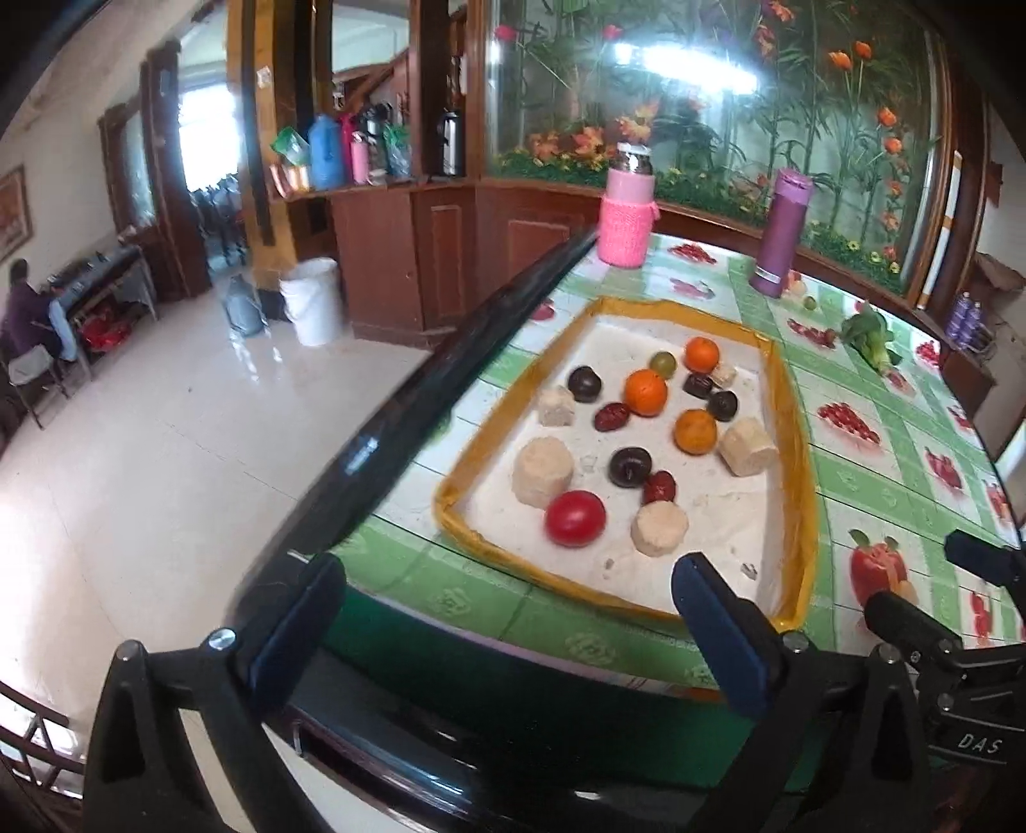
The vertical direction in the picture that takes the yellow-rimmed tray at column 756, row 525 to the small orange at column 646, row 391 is up.
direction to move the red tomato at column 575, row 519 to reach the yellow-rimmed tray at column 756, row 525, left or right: right
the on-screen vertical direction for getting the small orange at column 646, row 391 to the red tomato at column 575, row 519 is down
